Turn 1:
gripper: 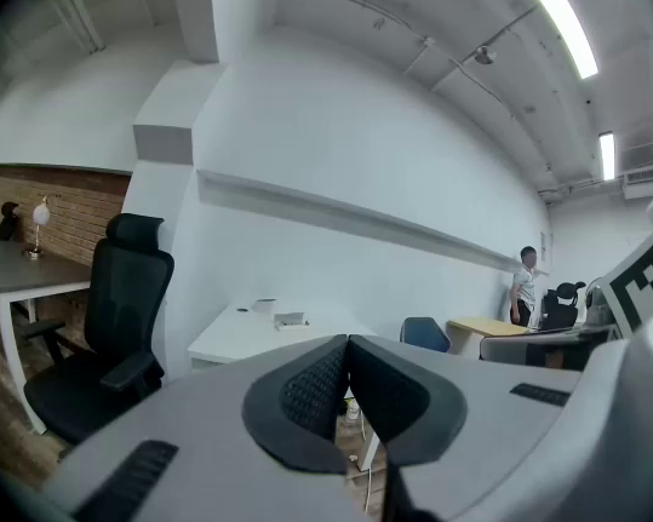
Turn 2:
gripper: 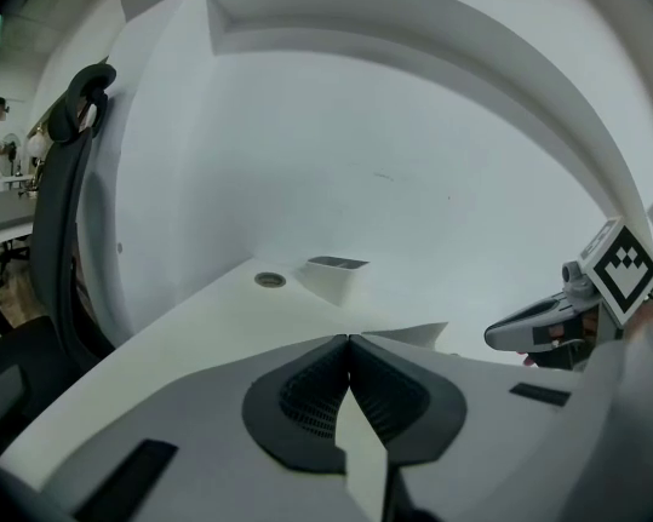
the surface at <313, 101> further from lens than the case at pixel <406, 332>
yep
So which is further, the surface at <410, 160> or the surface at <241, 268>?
the surface at <241, 268>
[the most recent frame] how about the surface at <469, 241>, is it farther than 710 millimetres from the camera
nope
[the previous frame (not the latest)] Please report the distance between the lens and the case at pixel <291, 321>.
818 millimetres
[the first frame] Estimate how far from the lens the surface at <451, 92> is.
1156 millimetres
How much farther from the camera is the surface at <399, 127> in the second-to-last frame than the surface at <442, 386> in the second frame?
1019 millimetres
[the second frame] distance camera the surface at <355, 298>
366 millimetres
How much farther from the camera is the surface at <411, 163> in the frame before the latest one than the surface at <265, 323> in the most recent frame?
823 millimetres
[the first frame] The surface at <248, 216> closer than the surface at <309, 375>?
nope
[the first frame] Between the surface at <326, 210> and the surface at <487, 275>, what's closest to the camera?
the surface at <326, 210>
